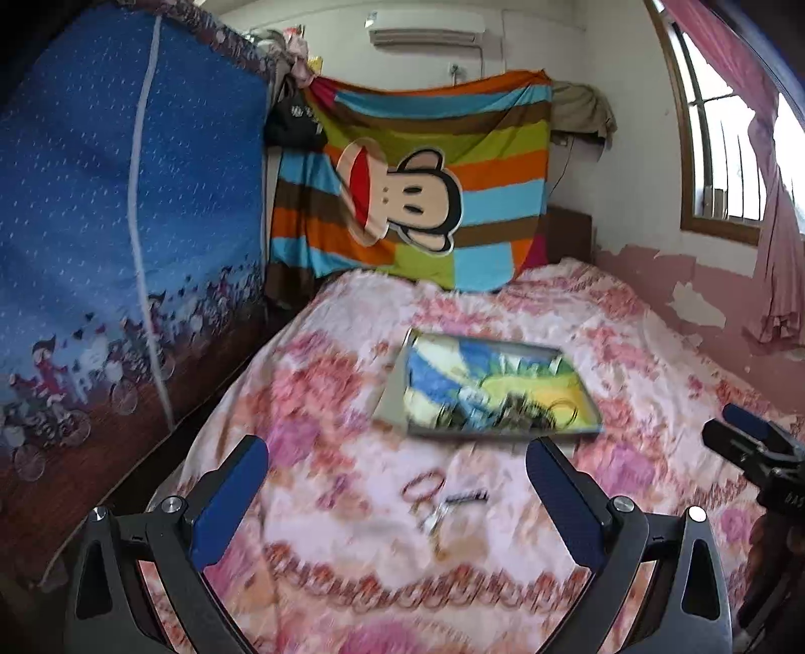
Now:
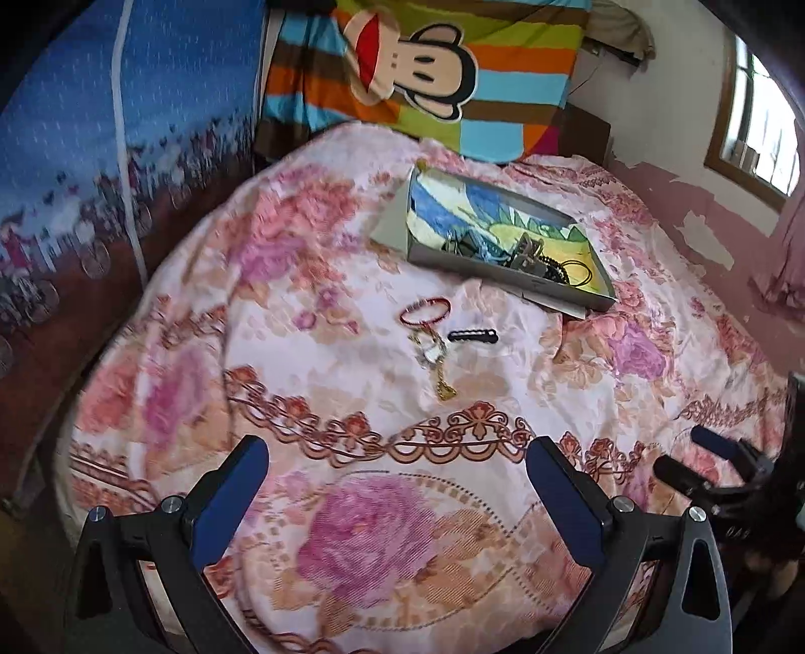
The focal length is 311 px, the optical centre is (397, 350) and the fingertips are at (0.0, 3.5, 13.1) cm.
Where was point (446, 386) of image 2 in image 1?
[441, 548]
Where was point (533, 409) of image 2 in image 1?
[513, 559]
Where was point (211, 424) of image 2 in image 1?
[259, 587]
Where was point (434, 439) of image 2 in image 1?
[428, 593]
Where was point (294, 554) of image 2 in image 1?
out of view
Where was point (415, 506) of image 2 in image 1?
[413, 640]
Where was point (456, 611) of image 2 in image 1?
out of view
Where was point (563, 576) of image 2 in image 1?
out of view
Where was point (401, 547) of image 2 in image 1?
out of view
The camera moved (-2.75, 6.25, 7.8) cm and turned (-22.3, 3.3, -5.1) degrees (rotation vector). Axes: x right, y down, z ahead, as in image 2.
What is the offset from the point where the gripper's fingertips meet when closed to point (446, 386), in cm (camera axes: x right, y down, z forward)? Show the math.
Match in image 1: (441, 548)
Lens distortion: too large to triangulate
Depth by eye ≈ 27.3 cm
Right of the camera = (x − centre x) × depth ÷ focal length = (446 − 397) × 27.3 ÷ 311 = 4.3 cm
Down from the camera = (y − centre y) × depth ÷ focal length = (386 − 350) × 27.3 ÷ 311 = 3.2 cm
Offset = (right, down, depth) − fingertips = (4.3, 3.2, 27.3) − (0.0, 3.5, 13.1) = (4.3, -0.3, 14.2) cm
Is that point where the fingertips would close? no
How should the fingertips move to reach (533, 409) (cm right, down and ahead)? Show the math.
Match in image 1: (513, 559)
Lens distortion: too large to triangulate
Depth by eye ≈ 23.7 cm
Right of the camera ≈ 11.2 cm
Down from the camera ≈ 4.8 cm
Offset = (right, down, depth) − fingertips = (11.2, 4.8, 23.7) − (0.0, 3.5, 13.1) = (11.2, 1.3, 10.6) cm
Is that point where the fingertips would close? no
